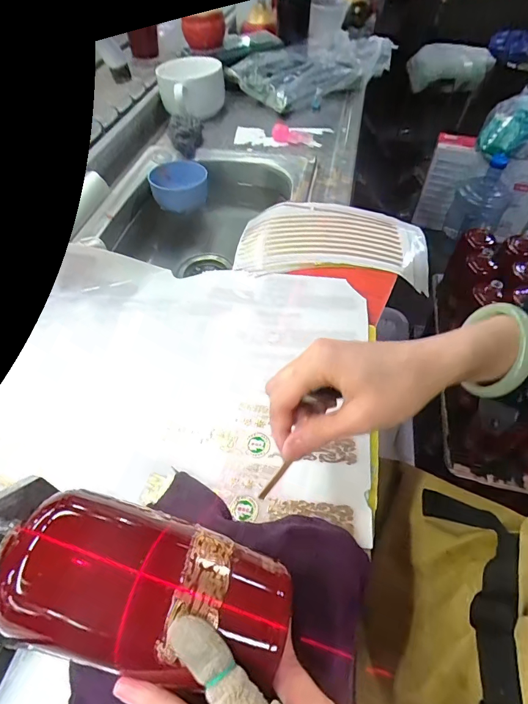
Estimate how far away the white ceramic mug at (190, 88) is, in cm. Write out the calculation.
Opposite edges: (158, 88), (224, 88)
Actual span ≈ 14.3 cm
Apparent span = 224 − 158 = 66 px
Focal length ≈ 400 px
Depth = focal length × actual span ÷ apparent span = 400 × 14.3 ÷ 66 = 86.7 cm
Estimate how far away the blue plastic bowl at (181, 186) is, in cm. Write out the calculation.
Opposite edges: (148, 184), (207, 184)
Actual span ≈ 11.5 cm
Apparent span = 207 − 148 = 59 px
Depth = focal length × actual span ÷ apparent span = 400 × 11.5 ÷ 59 = 78.0 cm
